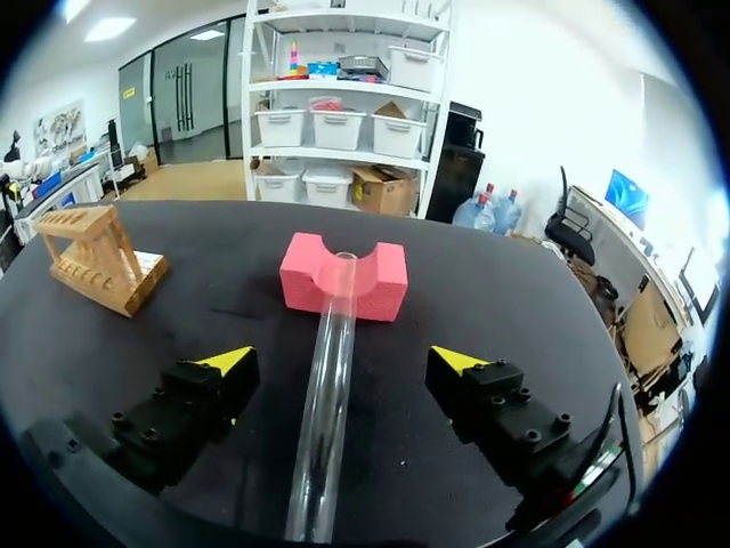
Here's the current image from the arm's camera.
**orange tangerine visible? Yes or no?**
No

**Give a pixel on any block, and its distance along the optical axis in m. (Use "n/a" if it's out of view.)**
(379, 282), 0.145 m

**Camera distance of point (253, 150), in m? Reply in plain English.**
The camera sees point (253, 150) at a depth of 1.258 m.

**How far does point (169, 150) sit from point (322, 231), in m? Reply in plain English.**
The vector from point (322, 231) to point (169, 150) has a length of 4.224 m.

